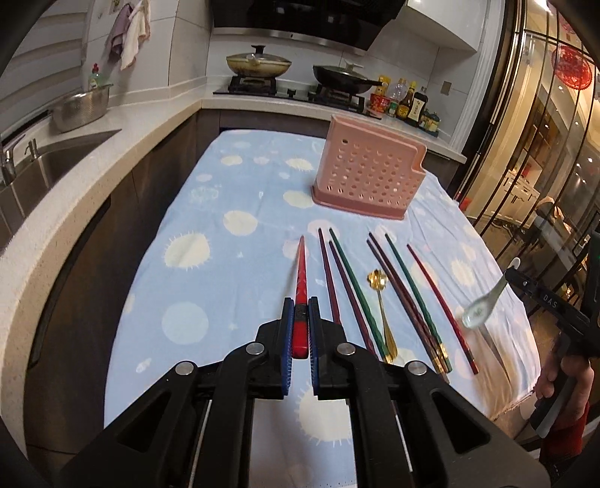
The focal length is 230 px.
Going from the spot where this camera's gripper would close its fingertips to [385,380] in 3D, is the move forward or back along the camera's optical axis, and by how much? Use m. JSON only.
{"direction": "back", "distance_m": 0.075}

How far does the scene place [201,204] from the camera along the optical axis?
1.069 ft

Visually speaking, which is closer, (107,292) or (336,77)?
(107,292)

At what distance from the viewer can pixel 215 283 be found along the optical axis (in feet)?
0.781

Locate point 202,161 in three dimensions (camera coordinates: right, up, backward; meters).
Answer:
(-0.202, 0.170, -0.424)

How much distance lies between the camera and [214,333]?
198mm

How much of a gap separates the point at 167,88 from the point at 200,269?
81.4cm

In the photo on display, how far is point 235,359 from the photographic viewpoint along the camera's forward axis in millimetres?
66

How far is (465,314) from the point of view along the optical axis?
27.0 centimetres

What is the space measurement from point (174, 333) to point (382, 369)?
19.9 centimetres

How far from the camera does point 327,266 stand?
0.945ft

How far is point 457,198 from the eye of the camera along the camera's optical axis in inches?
43.44

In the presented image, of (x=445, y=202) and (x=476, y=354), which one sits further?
(x=445, y=202)

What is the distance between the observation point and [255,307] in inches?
9.03

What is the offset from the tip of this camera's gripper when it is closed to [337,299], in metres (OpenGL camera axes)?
(0.043, -0.029, -0.129)

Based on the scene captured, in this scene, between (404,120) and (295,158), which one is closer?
(295,158)

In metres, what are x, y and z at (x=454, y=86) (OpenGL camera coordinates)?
(0.938, 0.956, -0.924)

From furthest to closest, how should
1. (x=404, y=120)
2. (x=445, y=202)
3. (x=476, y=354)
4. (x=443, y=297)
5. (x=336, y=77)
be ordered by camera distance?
(x=404, y=120)
(x=336, y=77)
(x=445, y=202)
(x=443, y=297)
(x=476, y=354)

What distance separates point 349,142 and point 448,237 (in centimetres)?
29.7

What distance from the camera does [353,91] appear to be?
945 millimetres

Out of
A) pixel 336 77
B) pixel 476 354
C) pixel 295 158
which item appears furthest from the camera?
pixel 336 77

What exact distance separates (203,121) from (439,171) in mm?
1158

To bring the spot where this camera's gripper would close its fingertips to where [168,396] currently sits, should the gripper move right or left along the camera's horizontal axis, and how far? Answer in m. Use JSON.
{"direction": "left", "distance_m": 0.038}

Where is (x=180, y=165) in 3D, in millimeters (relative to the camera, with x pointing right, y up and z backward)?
(-398, 259, -661)

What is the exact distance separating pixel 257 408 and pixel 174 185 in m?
0.686

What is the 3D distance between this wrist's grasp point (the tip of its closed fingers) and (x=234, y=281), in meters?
0.137

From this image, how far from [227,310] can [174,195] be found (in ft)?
1.899
